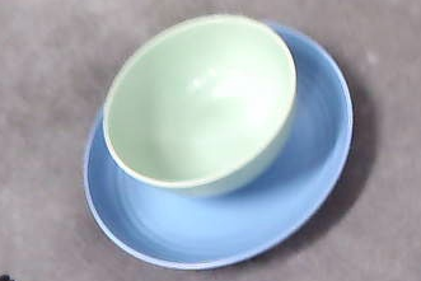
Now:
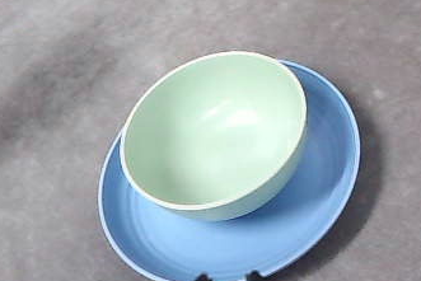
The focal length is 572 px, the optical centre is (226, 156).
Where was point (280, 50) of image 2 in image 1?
[269, 12]
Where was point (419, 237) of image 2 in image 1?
[414, 209]
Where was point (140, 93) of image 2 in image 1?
[124, 62]
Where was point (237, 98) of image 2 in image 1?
[224, 67]
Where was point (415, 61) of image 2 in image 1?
[410, 22]
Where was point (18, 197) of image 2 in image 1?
[2, 175]
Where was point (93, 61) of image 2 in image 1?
[74, 29]
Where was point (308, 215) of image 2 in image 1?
[299, 189]
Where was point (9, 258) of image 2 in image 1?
out of view
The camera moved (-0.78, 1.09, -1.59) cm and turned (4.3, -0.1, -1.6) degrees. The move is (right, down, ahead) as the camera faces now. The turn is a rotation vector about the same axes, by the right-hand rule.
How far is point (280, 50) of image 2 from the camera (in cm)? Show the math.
Same point in image 1: (269, 12)
Lens distortion: small
Corrected for the turn = (269, 12) rotated by (-4.3, 0.1, 1.6) degrees = (273, 58)
Shift in y = 58 − 50 = 8 px, too small to triangulate
Estimated depth ≈ 49.2 cm
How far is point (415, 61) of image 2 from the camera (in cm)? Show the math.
Same point in image 1: (410, 22)
Lens distortion: small
Corrected for the turn = (410, 22) rotated by (-4.3, 0.1, 1.6) degrees = (412, 72)
Shift in y = 72 − 61 = 11 px
Pixels from centre = 72 − 156 = -84 px
Depth = (focal length × move down − pixels from centre × move ahead) ÷ shift = (572 × 1.09 − (-84) × (-1.59)) ÷ 11 = (623.48 − 133.56) ÷ 11 = 489.92 ÷ 11 = 44.5 cm
